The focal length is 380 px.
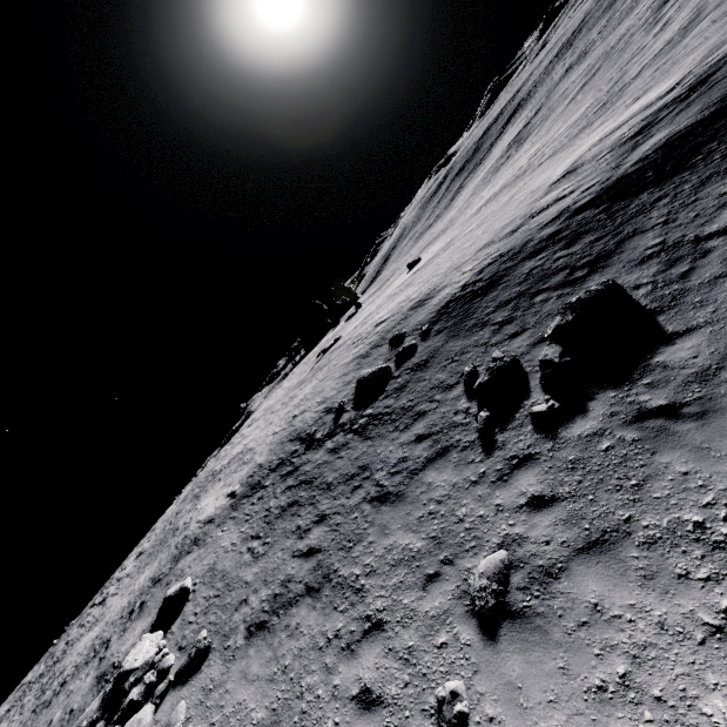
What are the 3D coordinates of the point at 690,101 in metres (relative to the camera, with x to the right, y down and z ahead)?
(11.99, -9.61, 13.87)

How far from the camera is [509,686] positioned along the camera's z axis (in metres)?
4.77

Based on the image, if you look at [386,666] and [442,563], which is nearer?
[386,666]

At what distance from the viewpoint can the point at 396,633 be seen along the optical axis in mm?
6390

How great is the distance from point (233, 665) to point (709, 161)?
17729mm

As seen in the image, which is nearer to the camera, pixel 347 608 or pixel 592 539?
pixel 592 539

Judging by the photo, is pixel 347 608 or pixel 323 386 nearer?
pixel 347 608

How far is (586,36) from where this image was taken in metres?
52.0

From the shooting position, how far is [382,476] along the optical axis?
10.3 meters

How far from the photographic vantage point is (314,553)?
380 inches

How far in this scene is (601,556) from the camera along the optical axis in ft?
17.2

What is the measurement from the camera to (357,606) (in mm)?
7397

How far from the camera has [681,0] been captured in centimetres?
2557

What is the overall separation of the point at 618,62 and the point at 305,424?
36.4m

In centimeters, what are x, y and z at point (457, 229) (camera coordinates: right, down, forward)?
(888, -1263, 3563)

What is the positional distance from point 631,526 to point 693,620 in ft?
4.20

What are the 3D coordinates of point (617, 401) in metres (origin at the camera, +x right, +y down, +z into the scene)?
(4.73, 0.71, 6.99)

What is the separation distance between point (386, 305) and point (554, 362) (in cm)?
1916

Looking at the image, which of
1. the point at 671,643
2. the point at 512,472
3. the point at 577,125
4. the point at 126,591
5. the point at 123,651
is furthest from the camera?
the point at 577,125

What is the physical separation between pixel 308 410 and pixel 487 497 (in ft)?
43.6

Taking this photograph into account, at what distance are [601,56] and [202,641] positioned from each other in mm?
53627

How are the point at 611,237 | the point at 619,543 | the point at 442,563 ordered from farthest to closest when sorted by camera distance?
1. the point at 611,237
2. the point at 442,563
3. the point at 619,543

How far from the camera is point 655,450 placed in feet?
19.2
